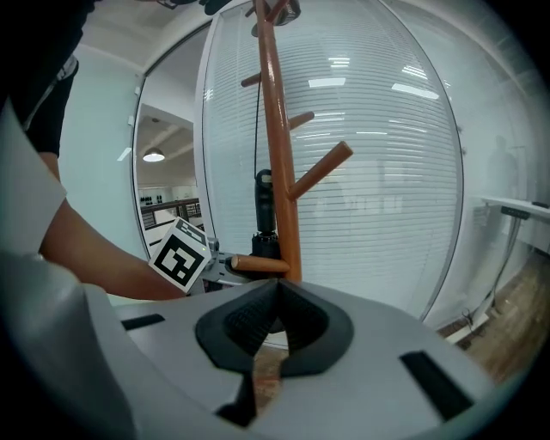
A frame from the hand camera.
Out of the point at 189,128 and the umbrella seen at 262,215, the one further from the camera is the point at 189,128.
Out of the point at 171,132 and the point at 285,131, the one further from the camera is the point at 171,132.
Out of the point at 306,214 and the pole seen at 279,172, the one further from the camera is the point at 306,214.
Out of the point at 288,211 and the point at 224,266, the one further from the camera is the point at 224,266.
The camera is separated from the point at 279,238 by nineteen centimetres.
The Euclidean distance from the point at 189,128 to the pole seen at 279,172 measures two hundred thirty-one centimetres.
